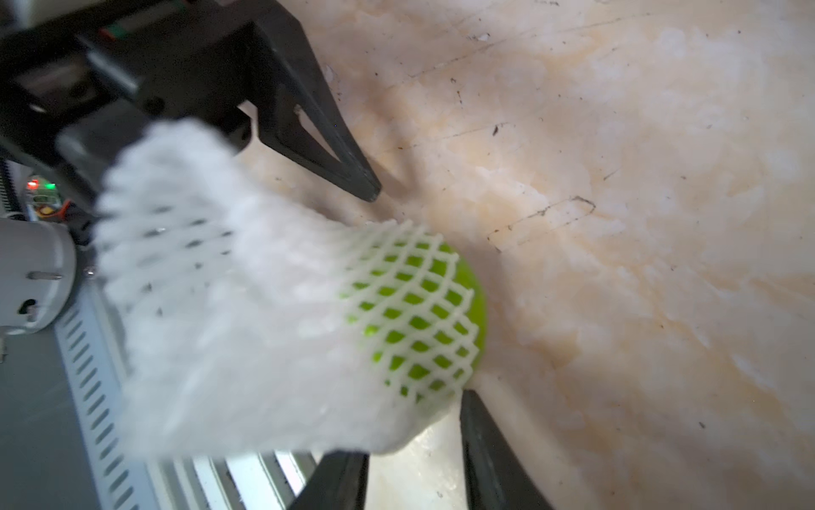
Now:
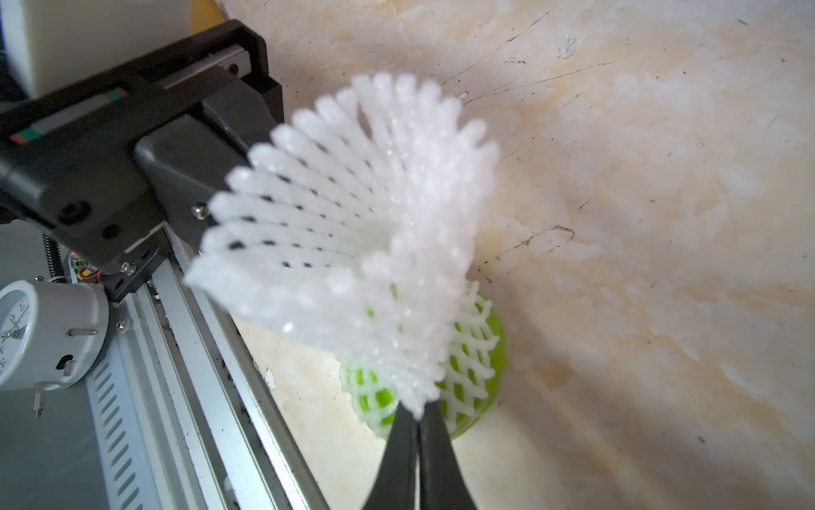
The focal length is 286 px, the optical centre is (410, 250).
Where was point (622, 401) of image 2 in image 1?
[627, 383]
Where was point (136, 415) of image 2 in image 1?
[112, 366]
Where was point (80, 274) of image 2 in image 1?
[40, 212]
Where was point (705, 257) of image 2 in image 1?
[732, 242]
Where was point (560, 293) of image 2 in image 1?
[574, 269]
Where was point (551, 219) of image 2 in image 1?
[571, 189]
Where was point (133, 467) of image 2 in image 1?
[111, 418]
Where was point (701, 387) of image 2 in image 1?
[708, 374]
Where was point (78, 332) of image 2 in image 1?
[40, 276]
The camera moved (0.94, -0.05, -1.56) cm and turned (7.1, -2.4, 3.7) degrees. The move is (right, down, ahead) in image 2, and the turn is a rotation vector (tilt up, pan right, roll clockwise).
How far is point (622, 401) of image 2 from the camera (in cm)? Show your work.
Same point in image 1: (627, 383)
Lens distortion: small, but non-square pixels can throw off triangulation
Depth ~ 13.8 cm
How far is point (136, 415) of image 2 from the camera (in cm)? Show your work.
Same point in image 1: (112, 366)
Lens distortion: small, but non-square pixels can throw off triangulation
Depth ~ 22.3 cm
